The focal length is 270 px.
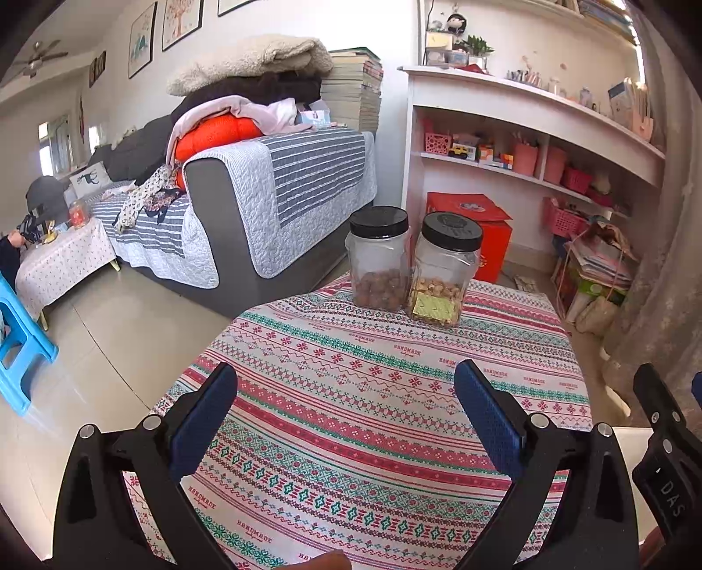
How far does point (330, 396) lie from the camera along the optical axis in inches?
12.82

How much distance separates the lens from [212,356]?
0.367 meters

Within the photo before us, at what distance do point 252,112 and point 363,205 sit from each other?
0.582m

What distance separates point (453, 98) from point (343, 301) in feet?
2.081

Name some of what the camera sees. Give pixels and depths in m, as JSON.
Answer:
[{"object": "grey sofa", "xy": [246, 211], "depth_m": 0.500}]

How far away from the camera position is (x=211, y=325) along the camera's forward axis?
79.6cm

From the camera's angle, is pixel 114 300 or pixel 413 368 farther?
pixel 114 300

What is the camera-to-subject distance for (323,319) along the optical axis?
44.9 centimetres

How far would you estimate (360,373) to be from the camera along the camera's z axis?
35.5 cm

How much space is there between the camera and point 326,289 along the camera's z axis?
1.846ft

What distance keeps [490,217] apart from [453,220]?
0.544 metres

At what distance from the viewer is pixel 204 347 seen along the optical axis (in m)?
0.721

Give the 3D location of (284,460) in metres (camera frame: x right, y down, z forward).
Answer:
(-0.068, 0.189, 0.251)

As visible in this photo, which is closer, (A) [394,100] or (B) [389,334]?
(B) [389,334]

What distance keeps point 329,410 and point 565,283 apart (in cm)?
105.6

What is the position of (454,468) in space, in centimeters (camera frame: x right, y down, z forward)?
(12.2, 20.1, 23.7)

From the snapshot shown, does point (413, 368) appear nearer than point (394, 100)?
Yes

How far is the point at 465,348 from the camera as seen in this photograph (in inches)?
14.83
